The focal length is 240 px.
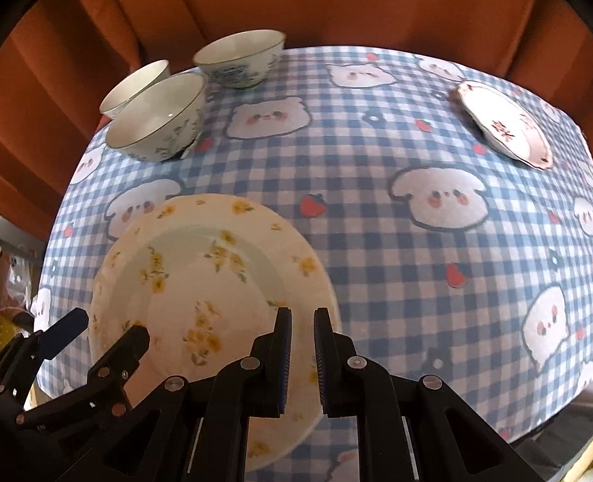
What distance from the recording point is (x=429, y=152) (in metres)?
0.227

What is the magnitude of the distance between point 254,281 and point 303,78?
296 millimetres

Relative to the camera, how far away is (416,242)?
191 millimetres

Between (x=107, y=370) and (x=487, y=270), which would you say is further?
(x=487, y=270)

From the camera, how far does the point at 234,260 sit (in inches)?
6.76

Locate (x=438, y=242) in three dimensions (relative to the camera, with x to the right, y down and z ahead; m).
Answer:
(0.124, 0.000, 0.189)

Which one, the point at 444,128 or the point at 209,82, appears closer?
the point at 444,128

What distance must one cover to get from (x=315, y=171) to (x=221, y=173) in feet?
0.312

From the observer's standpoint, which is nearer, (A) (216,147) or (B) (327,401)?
(B) (327,401)

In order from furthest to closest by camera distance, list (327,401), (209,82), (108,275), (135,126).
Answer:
(209,82) → (135,126) → (108,275) → (327,401)

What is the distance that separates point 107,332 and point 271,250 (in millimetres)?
155

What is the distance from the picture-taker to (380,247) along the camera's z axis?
0.630 feet

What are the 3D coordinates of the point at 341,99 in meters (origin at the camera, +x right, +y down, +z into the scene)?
(0.057, -0.181, 0.269)

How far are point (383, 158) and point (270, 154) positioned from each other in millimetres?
115

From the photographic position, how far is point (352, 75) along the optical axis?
29.1 cm

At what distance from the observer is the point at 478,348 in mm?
150

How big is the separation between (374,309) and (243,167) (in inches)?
7.16

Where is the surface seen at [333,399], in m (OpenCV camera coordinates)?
(0.011, 0.047, 0.061)

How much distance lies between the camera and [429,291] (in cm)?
17.4

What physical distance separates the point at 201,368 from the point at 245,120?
267 mm

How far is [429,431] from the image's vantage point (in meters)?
0.043

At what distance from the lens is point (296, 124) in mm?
255

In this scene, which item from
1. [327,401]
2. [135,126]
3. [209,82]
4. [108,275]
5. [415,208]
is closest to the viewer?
[327,401]
